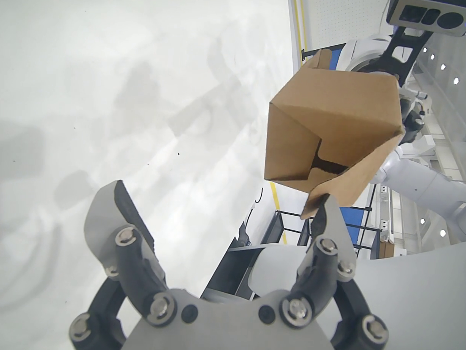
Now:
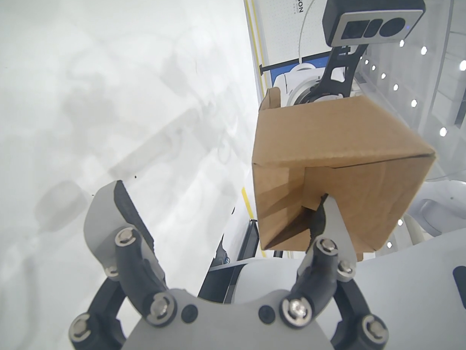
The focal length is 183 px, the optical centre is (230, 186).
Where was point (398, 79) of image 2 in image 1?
[460, 72]
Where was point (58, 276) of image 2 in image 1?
hidden
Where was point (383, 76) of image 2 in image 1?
[443, 67]
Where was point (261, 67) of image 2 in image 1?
[303, 51]
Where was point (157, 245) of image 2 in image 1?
[188, 212]
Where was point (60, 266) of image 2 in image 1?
hidden
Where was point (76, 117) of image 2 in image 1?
[135, 101]
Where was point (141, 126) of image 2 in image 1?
[183, 111]
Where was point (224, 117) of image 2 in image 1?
[256, 105]
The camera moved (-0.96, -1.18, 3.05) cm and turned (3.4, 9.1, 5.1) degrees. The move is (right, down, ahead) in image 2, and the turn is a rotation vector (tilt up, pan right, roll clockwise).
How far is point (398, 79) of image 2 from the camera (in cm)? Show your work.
Same point in image 1: (460, 72)
Lens distortion: too large to triangulate
Depth ≈ 465.7 cm
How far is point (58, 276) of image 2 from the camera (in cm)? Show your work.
Same point in image 1: hidden, so can't triangulate
Depth ≈ 12.5 cm
